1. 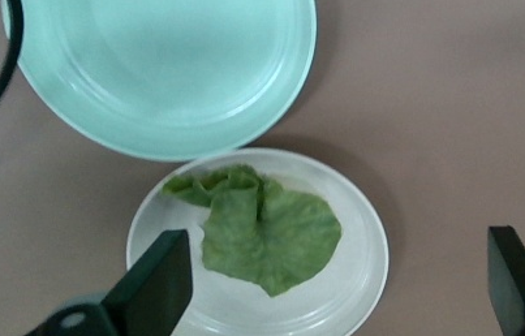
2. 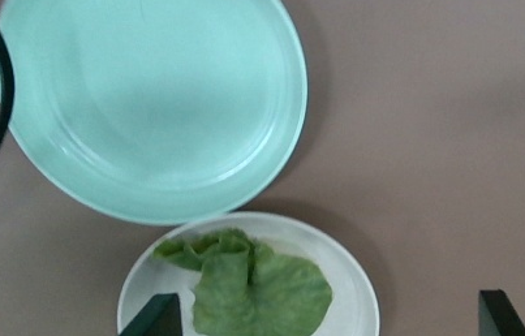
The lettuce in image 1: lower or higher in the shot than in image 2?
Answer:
higher
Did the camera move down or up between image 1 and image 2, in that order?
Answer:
up
